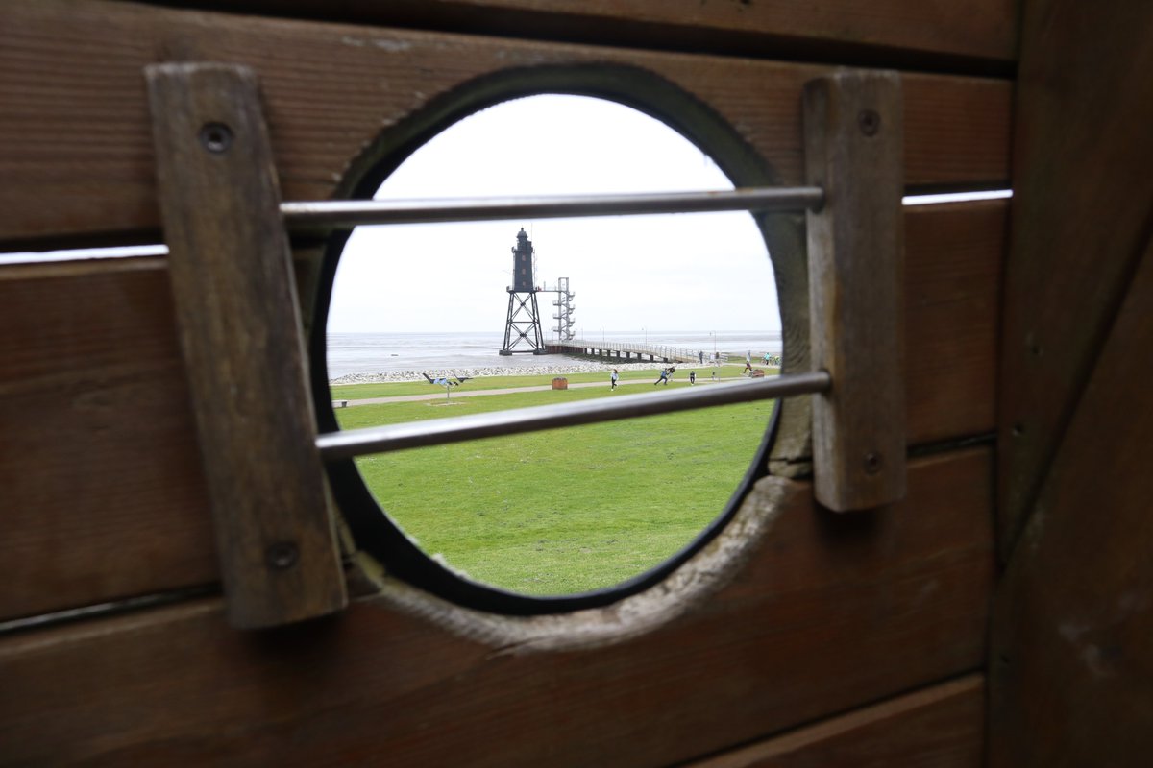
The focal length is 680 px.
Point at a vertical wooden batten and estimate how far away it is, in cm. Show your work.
Location: (242, 345)
Opposite edges: (196, 63), (288, 621)
Size in the image = sqrt((288 - 196)^2 + (621 - 63)^2) = 566 px
Actual size: about 35.6 cm
Distance = focal length * actual size / size in the image = 680 * 35.6 / 566 = 42.8 cm
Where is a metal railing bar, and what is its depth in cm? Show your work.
Location: (548, 205)
Opposite edges: (284, 214), (820, 196)
Size in the image = sqrt((820 - 284)^2 + (214 - 196)^2) = 536 px
Actual size: about 38.6 cm
Distance = focal length * actual size / size in the image = 680 * 38.6 / 536 = 49.0 cm
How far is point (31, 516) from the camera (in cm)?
43.2
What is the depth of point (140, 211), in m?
0.435
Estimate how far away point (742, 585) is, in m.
0.600
